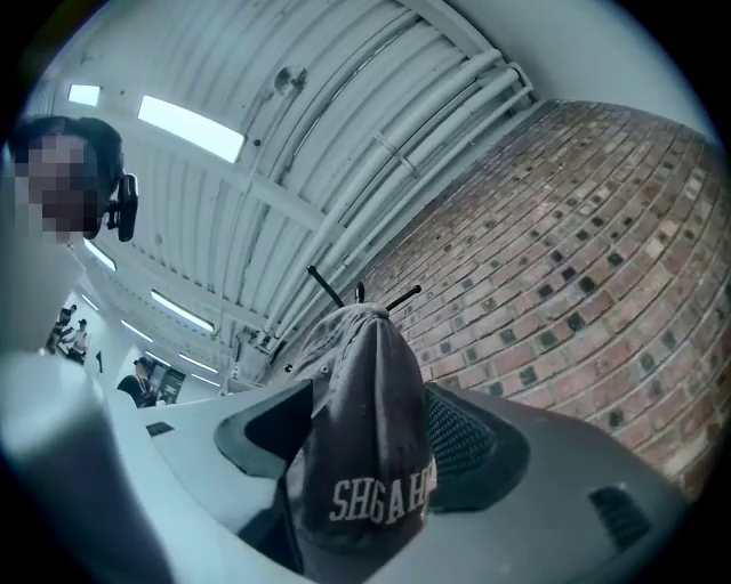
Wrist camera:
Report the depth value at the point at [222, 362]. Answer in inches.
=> About 119.1in.
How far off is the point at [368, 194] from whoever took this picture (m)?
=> 1.175m, roughly.
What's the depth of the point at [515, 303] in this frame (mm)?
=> It's about 402mm away.
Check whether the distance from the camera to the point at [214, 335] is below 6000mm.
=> Yes.
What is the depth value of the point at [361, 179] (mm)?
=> 923mm, roughly.
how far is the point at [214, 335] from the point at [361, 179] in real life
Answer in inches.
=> Just about 140.0in.
